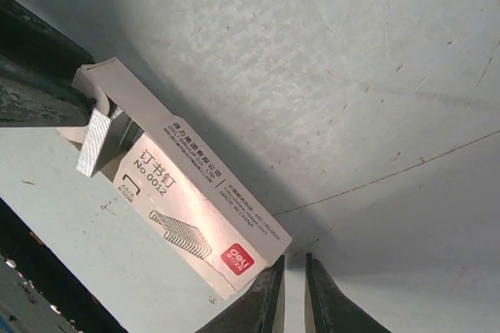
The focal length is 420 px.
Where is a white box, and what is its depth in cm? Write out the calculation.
Pixel: (175, 182)
Edge pixels: (132, 205), (203, 141)
Apparent span = sqrt((203 - 132)^2 + (205 - 141)^2) = 96 px
Actual span ≈ 3.1 cm
Depth = focal length * actual span / apparent span = 420 * 3.1 / 96 = 13.6 cm
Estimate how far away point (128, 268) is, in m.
0.19
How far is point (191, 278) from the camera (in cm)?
17.8
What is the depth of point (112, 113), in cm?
12.1
